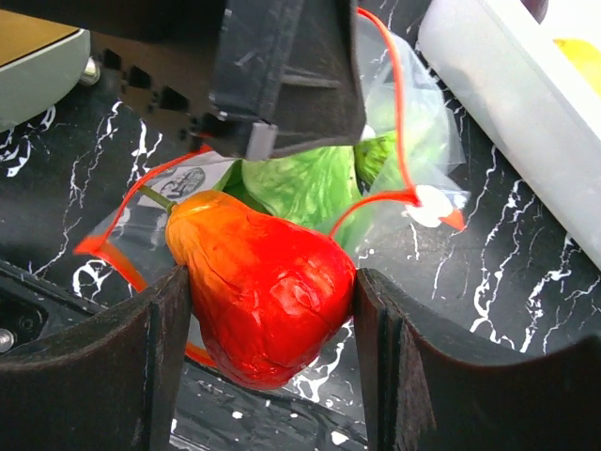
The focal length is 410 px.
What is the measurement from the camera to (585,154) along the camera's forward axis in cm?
26.9

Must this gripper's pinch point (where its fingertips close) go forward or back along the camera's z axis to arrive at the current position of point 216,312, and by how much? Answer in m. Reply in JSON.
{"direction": "back", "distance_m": 0.021}

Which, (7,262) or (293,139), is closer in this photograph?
(293,139)

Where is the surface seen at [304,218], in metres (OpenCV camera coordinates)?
(0.003, -0.004, 0.257)

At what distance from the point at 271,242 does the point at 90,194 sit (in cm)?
28.9

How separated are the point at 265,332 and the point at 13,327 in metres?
0.33

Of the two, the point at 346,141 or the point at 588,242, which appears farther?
the point at 588,242

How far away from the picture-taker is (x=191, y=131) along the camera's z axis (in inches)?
3.84

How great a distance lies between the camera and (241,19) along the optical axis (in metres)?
0.08

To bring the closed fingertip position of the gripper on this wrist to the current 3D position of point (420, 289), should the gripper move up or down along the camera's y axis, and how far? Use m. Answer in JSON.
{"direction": "down", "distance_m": 0.041}

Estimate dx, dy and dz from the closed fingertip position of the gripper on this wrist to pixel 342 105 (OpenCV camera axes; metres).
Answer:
(0.025, -0.064, 0.005)

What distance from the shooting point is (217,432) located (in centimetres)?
35.9

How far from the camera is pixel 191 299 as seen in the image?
0.355 feet

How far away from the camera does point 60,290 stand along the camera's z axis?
354mm

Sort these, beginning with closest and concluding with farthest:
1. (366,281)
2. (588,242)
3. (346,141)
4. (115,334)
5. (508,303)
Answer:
(115,334) < (366,281) < (346,141) < (588,242) < (508,303)

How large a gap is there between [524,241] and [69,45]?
0.41 meters

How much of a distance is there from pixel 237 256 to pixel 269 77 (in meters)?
0.06

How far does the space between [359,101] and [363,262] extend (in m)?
0.23

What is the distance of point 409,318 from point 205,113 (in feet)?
0.21

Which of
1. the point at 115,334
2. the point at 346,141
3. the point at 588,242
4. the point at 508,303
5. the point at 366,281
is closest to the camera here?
the point at 115,334

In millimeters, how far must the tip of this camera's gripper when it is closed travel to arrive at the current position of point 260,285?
25

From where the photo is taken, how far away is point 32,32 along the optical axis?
0.827 feet

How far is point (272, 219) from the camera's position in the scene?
0.476ft

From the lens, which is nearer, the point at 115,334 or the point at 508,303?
the point at 115,334

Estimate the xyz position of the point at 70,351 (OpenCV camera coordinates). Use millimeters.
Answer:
(-41, 23, 72)

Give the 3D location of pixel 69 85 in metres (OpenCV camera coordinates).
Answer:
(-0.184, -0.111, 0.321)

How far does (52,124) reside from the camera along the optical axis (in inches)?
14.15
